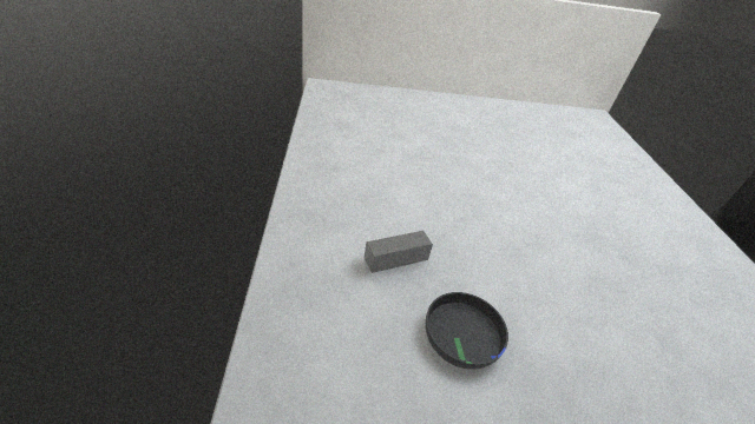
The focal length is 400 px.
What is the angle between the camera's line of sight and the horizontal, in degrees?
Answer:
40°
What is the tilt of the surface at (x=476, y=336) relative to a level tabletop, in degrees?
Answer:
0°
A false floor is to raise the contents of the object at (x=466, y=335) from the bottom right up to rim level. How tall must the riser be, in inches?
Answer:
0.6 inches
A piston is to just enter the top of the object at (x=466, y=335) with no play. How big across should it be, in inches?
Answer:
3.5 inches
